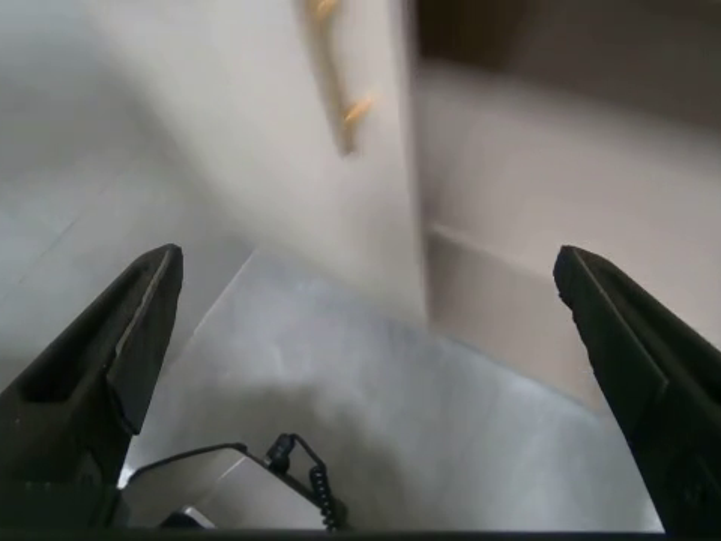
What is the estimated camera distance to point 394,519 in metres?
0.819

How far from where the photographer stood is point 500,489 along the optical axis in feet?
2.604

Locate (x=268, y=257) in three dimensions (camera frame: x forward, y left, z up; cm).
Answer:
(102.4, 19.6, 2.6)

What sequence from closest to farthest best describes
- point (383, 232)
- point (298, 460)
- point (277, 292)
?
1. point (383, 232)
2. point (298, 460)
3. point (277, 292)

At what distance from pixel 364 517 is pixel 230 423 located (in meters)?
0.310

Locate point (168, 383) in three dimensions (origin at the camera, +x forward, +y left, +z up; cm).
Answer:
(100.4, 40.2, -23.8)

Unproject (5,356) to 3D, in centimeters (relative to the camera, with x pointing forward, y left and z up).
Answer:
(68.5, 52.0, -12.7)

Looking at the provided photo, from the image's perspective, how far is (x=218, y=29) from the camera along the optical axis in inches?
15.12

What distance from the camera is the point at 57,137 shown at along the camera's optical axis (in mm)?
599

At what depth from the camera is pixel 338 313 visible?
953 millimetres

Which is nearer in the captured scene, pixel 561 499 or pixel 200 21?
pixel 200 21

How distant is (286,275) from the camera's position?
3.294ft

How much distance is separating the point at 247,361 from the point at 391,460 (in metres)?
0.341

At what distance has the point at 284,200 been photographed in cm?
62.6

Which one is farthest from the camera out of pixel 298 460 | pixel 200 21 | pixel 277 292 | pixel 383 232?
pixel 277 292

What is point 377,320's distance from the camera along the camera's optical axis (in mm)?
928

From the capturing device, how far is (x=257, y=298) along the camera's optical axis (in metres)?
1.006

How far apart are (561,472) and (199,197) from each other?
0.744 metres

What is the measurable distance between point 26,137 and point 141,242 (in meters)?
0.249

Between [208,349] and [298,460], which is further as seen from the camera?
[208,349]

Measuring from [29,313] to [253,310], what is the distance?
41.1cm

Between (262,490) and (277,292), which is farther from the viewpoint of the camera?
(277,292)

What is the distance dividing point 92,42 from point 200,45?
0.246 meters
